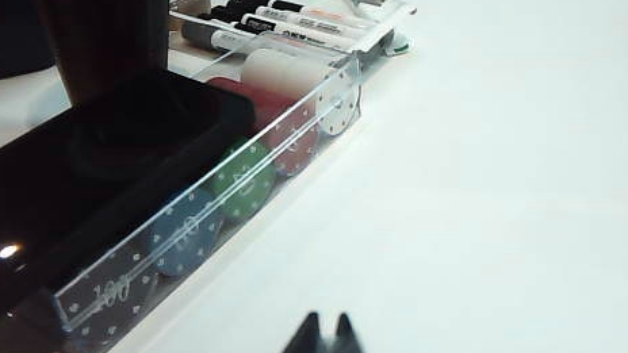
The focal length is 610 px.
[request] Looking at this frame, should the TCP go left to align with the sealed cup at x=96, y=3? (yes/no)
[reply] yes
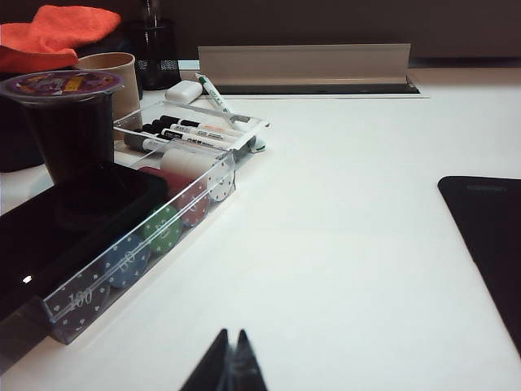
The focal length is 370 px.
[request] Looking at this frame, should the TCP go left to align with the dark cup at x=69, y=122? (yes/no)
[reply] yes
